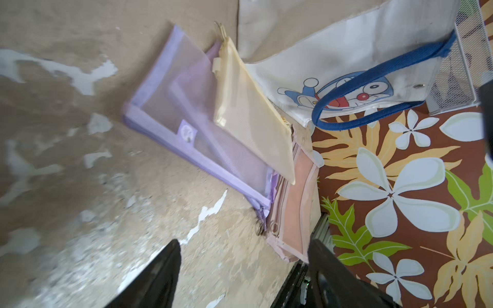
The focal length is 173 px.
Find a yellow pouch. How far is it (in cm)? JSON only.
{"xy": [250, 119], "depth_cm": 23.2}
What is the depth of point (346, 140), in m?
0.56
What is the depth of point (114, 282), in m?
0.12
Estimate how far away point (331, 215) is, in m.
0.61
